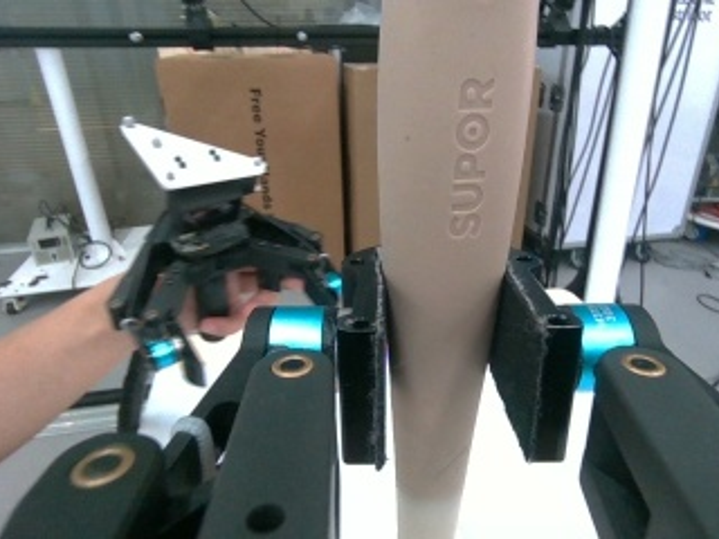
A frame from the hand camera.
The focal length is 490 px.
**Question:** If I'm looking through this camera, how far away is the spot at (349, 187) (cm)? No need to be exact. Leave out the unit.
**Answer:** 199

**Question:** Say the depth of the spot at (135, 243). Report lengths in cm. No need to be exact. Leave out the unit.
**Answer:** 246

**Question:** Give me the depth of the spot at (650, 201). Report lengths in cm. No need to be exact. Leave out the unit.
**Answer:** 227

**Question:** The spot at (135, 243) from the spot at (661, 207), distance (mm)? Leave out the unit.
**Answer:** 2590

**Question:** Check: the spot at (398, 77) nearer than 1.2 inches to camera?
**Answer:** no

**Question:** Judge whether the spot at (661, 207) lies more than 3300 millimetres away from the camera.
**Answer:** no

